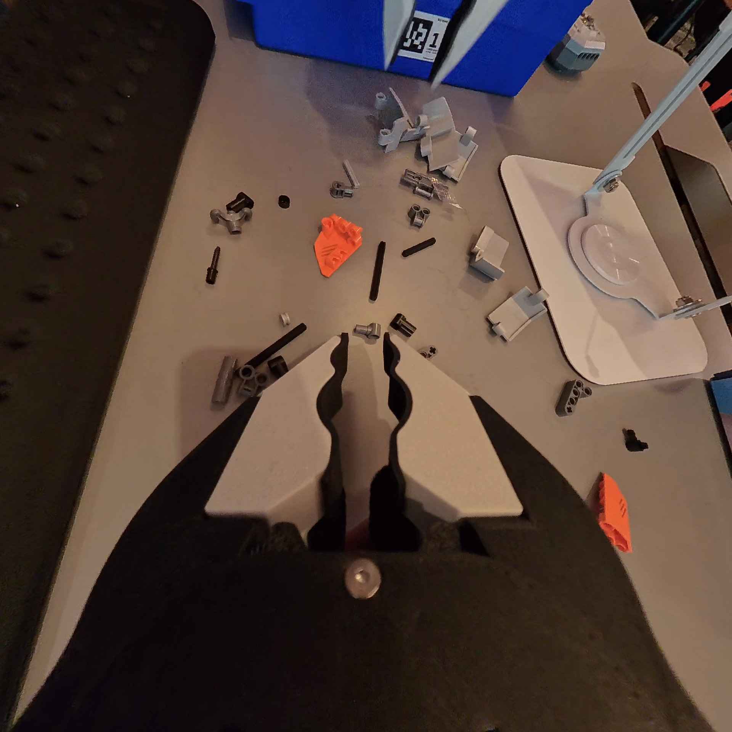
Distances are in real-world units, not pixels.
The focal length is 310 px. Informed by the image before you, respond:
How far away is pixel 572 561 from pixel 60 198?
0.234 metres

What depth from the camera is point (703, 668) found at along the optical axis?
7.27 inches

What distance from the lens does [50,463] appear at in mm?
119

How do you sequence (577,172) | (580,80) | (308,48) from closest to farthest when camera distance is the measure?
(308,48), (577,172), (580,80)

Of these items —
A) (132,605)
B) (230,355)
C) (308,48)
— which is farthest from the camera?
(308,48)

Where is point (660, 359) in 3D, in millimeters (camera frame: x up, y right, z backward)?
(5, 248, -258)

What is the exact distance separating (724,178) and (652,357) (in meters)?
0.386

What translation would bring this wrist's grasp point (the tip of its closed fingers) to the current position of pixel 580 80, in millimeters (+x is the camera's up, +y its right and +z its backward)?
(345, 270, -235)

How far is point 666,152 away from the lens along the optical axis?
39.4 cm

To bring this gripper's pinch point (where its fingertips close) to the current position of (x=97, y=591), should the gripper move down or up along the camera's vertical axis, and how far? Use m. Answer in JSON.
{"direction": "down", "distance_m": 0.053}

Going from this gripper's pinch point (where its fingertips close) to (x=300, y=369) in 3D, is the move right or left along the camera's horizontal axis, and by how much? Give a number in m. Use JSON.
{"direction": "left", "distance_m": 0.023}

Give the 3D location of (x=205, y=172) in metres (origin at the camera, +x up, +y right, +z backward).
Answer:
(0.124, -0.103, -0.197)

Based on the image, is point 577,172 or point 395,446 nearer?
point 395,446

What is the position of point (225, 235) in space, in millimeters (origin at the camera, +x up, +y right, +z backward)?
(80, -86, -188)

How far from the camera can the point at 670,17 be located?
658 millimetres

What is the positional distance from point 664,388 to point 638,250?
0.452 feet

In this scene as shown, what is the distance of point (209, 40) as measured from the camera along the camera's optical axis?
219 millimetres

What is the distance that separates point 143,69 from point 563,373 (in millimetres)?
336

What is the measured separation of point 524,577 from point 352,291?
0.578 feet

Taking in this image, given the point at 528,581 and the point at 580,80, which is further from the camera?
the point at 580,80

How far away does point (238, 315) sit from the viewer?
0.573 ft

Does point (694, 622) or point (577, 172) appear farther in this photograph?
point (577, 172)

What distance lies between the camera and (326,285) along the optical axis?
0.197 meters

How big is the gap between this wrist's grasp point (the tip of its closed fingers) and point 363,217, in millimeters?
116

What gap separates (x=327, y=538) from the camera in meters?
0.151

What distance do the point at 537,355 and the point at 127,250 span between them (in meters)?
0.262

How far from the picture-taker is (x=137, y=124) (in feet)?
0.560
